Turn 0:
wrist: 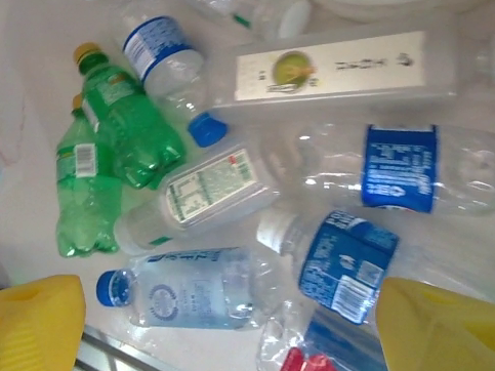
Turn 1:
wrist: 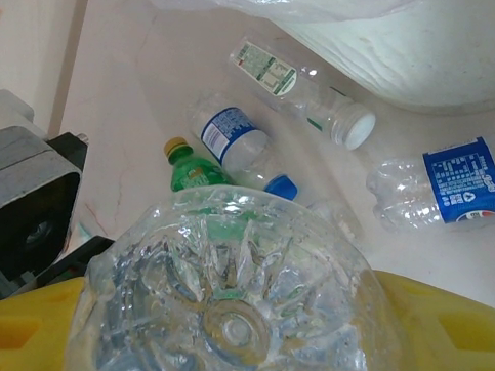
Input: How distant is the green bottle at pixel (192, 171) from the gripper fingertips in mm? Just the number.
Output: 339
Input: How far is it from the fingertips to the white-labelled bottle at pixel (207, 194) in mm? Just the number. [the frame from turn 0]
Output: 201
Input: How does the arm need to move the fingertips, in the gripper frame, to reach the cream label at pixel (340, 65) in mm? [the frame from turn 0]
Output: 70 to the right, 6 up, 186 forward
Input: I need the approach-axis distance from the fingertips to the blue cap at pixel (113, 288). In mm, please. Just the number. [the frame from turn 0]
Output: 190
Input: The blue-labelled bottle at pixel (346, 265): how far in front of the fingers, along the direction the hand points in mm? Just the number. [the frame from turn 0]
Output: 117
